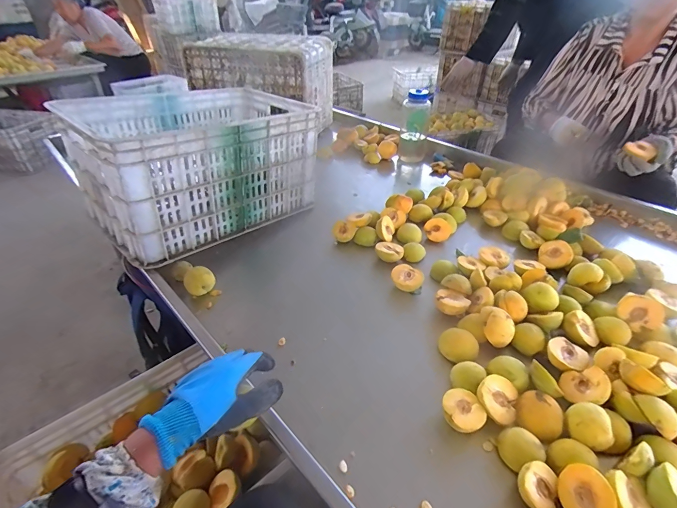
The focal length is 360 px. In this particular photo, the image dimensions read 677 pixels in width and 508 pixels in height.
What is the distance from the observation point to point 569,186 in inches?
41.00

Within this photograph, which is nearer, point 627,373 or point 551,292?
point 627,373

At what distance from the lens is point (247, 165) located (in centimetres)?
82.3

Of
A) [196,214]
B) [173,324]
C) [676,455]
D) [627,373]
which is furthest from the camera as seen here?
[173,324]

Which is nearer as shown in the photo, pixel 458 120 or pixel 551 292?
pixel 551 292

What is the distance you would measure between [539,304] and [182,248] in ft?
2.438

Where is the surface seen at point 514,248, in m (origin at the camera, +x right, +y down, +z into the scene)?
(0.449, -0.014, 0.919)

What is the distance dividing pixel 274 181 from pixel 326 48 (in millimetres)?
763

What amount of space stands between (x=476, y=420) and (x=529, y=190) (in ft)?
2.254

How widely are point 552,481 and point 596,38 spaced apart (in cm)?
134.3

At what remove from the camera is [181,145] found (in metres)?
0.668

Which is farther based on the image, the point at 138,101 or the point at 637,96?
the point at 637,96

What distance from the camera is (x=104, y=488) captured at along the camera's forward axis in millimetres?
321

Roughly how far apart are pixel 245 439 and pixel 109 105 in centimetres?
79.3

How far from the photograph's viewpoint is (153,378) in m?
0.742

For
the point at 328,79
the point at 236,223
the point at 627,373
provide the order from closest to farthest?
1. the point at 627,373
2. the point at 236,223
3. the point at 328,79

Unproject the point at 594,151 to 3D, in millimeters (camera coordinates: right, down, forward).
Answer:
(864, -346, 1217)

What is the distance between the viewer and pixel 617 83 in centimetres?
113.8

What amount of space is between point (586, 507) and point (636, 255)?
0.682m

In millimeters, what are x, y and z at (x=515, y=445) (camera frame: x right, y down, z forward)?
(246, 266, 501)

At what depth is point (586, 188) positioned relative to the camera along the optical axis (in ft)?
3.392

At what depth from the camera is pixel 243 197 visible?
85.9cm

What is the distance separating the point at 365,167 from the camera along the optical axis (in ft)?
4.323
